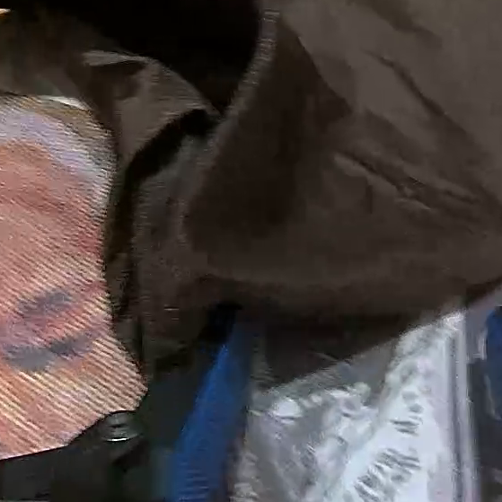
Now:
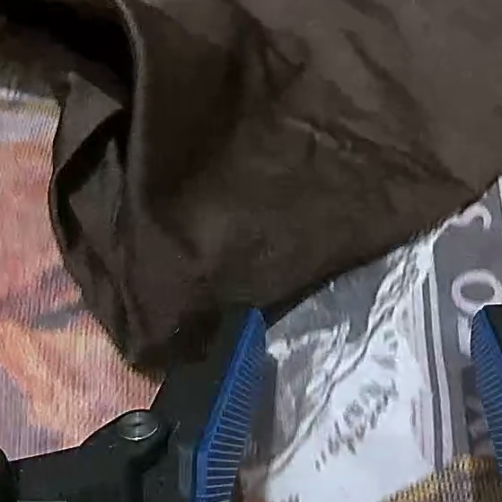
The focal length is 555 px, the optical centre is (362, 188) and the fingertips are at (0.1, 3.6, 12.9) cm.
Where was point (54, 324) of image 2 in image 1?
[32, 365]
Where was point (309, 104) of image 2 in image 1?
[358, 139]
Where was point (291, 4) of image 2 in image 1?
[329, 24]
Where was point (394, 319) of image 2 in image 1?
[417, 379]
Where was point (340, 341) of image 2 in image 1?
[356, 402]
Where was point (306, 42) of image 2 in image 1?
[349, 68]
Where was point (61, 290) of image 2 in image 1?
[47, 324]
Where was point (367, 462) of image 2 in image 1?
out of view
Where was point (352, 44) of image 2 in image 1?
[399, 72]
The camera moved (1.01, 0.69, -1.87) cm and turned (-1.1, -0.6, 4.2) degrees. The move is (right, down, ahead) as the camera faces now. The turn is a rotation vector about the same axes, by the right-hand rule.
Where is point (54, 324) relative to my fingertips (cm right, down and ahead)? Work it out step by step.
Same point in image 1: (32, 365)
Lens distortion: too large to triangulate
Estimated depth ≈ 12.2 cm
Right of the camera ≈ -7.8 cm
Down from the camera ≈ 3.5 cm
Offset = (right, down, depth) - fingertips = (-7.8, 3.5, 12.2) - (0.1, 3.6, 12.9) = (-7.9, -0.1, -0.7) cm
Between the fingers? no
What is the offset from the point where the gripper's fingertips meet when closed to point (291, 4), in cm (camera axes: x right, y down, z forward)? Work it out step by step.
Same point in image 1: (329, 24)
Lens distortion: too large to triangulate
Estimated depth ≈ 21.8 cm
Right of the camera ≈ -2.9 cm
Down from the camera ≈ -7.6 cm
Offset = (right, down, depth) - fingertips = (-2.9, -7.6, 21.8) - (0.1, 3.6, 12.9) = (-3.0, -11.2, 8.9) cm
Between the fingers? no
